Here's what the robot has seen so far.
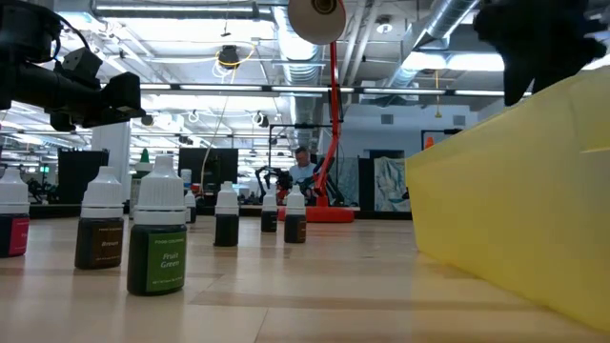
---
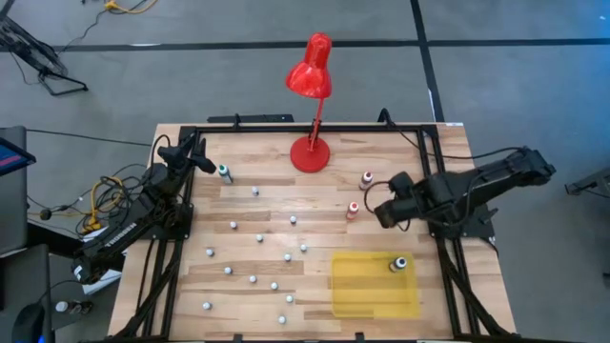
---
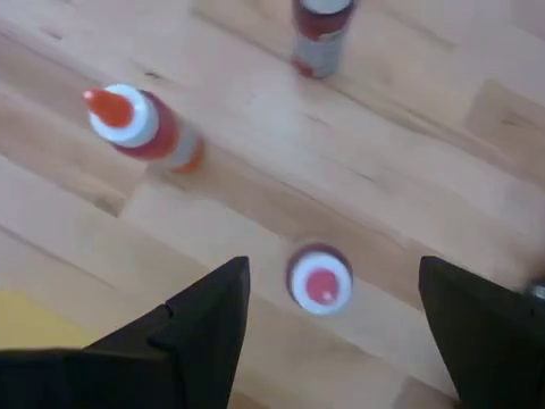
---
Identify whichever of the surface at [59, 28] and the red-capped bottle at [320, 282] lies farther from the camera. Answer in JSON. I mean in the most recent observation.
{"result": "surface at [59, 28]"}
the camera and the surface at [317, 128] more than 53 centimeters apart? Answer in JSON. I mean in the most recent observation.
{"result": false}
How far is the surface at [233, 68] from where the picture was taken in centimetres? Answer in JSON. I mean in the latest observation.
{"result_cm": 27.0}
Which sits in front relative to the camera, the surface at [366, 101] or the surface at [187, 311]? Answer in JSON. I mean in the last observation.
{"result": "surface at [187, 311]"}
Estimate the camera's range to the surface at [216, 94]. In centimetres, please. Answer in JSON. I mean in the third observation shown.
{"result_cm": 27.0}
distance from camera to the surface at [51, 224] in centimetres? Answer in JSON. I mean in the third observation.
{"result_cm": 27.4}
